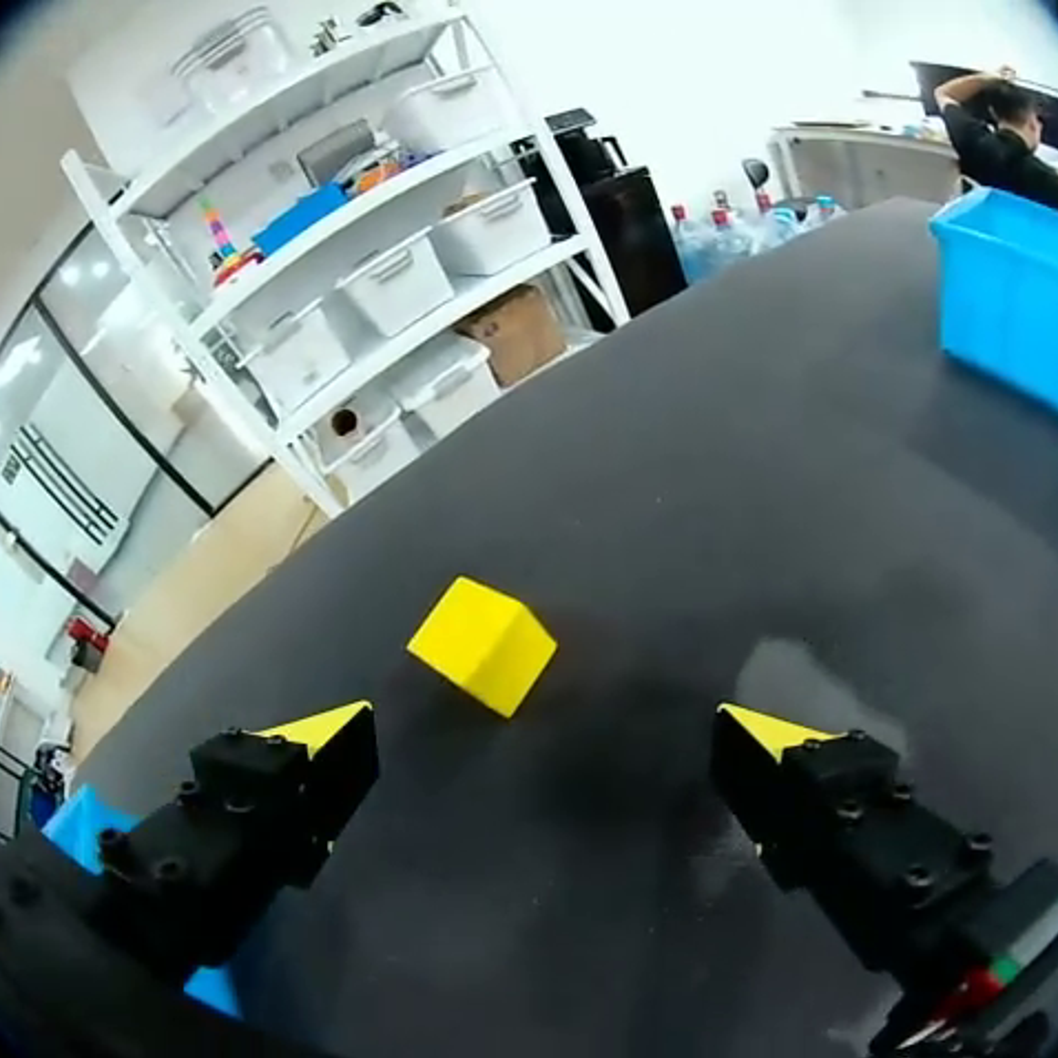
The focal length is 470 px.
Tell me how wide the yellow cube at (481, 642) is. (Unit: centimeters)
4.0 cm
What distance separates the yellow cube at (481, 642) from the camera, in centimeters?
13.4 cm
